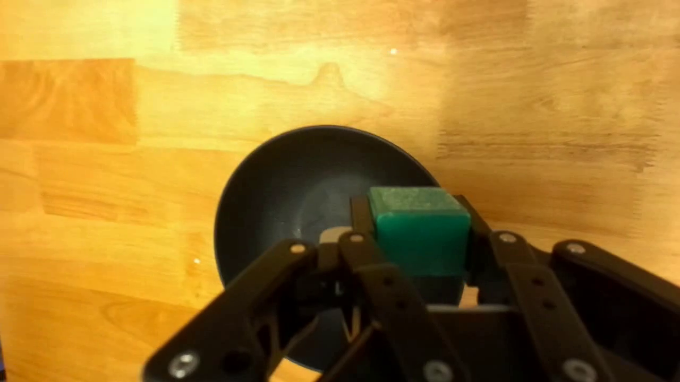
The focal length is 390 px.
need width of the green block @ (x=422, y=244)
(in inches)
1.3 in
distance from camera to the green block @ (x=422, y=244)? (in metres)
0.141 m
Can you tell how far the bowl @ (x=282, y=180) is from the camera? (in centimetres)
28.1 cm
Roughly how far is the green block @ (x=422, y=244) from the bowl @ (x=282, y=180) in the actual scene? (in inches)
6.3 in
